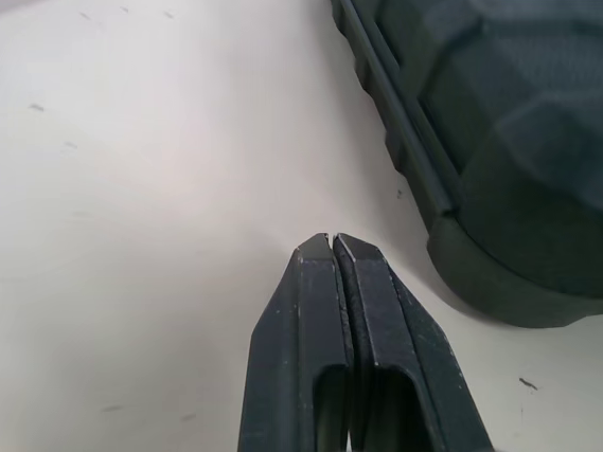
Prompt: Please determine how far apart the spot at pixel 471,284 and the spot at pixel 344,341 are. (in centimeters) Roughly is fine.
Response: about 6 centimeters

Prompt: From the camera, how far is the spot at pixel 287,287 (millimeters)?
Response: about 74 millimeters

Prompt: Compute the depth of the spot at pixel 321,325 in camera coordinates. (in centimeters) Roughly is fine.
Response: about 6 centimeters

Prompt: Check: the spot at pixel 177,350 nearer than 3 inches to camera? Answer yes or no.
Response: no

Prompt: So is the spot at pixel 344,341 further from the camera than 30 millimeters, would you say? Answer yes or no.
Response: yes

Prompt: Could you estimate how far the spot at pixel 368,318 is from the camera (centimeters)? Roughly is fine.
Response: about 7 centimeters

